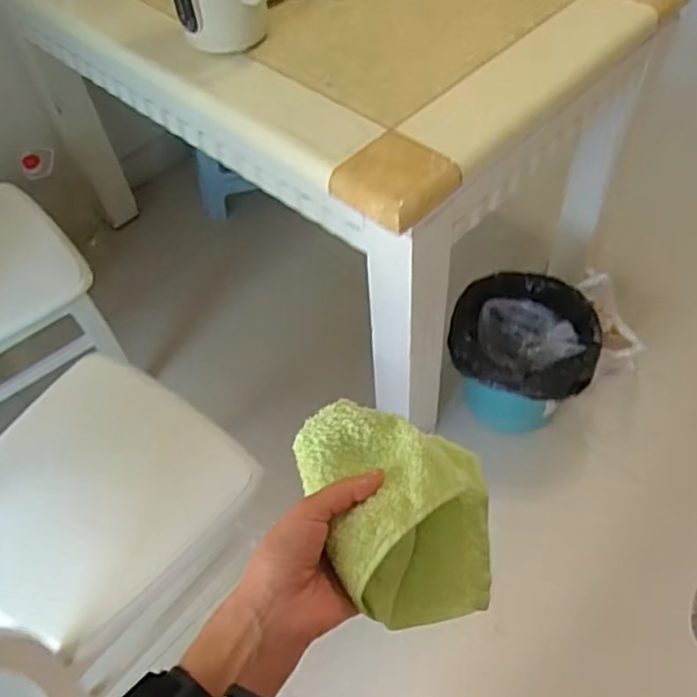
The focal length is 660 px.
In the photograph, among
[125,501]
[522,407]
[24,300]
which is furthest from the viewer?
[522,407]

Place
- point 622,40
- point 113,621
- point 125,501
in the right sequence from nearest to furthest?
point 113,621 < point 622,40 < point 125,501

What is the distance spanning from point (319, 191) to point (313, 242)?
2.838 ft

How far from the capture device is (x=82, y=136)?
1665mm

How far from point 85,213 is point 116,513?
39.55 inches

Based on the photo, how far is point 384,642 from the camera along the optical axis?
3.749 feet

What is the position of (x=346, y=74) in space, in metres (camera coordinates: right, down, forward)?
(-0.003, -0.423, 1.022)

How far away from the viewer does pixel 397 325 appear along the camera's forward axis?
42.58 inches

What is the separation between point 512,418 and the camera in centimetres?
144.0

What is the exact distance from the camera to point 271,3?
1.16 meters

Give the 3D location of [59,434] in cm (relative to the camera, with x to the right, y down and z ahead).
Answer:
(-48.1, 14.4, 110.1)

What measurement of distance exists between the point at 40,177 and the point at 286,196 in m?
0.88

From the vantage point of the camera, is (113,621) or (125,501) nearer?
(113,621)

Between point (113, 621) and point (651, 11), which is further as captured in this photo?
point (651, 11)

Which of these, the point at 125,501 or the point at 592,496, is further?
the point at 592,496

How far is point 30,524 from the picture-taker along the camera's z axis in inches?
41.30

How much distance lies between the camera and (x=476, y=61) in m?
1.01

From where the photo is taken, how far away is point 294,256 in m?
1.89

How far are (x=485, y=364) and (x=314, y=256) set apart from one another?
0.79 metres

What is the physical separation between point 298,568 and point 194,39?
37.76 inches

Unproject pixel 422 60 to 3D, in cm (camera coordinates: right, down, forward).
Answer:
(11.5, -44.8, 102.9)

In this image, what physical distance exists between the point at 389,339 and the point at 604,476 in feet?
1.97

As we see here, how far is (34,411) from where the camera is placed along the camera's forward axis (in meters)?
1.09
